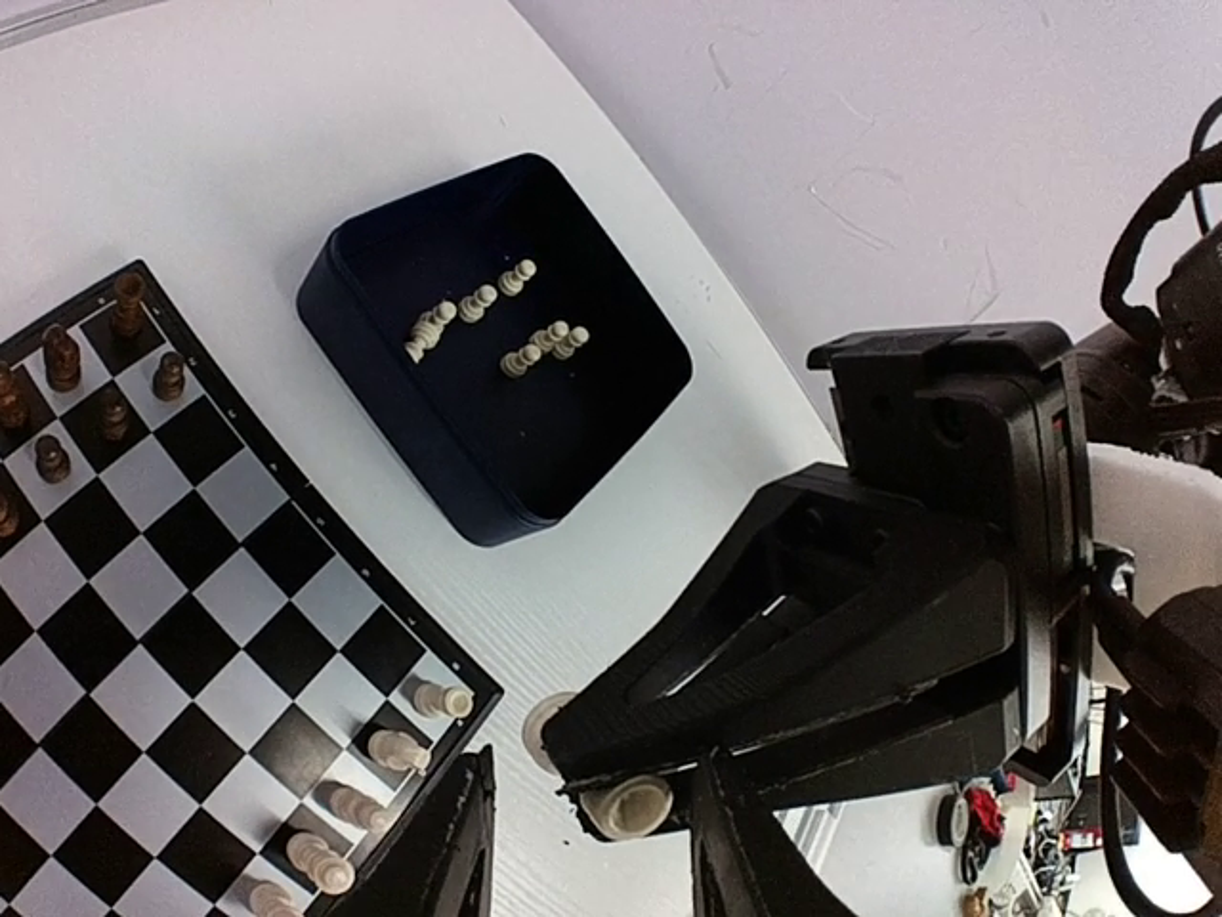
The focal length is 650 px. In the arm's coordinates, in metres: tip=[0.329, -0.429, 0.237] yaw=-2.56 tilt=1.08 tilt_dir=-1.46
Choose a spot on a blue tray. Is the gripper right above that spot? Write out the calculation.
Blue tray: at (411, 411)
Where the gripper would land: (591, 782)
Gap right in the picture ≈ 0.035 m (measured parallel to the ground, though from here the point appears left of the landing spot)
Gap up in the picture ≈ 0.157 m
Picture right, in the arm's axes = (cos(yaw), sin(yaw)) = (cos(-2.56), sin(-2.56)) = (-0.836, -0.549)
Picture up, in the arm's axes = (-sin(yaw), cos(yaw)) = (0.549, -0.836)
Move = gap right * picture right + gap up * picture up = 0.035 * (-0.836, -0.549) + 0.157 * (0.549, -0.836) = (0.057, -0.150) m
Goal = tip + move = (0.329, -0.429) + (0.057, -0.150) = (0.386, -0.579) m
Distance to move = sqrt(0.057^2 + (-0.150)^2) = 0.160 m
Lined up (within 0.02 m)? 0.160 >= 0.02, so no
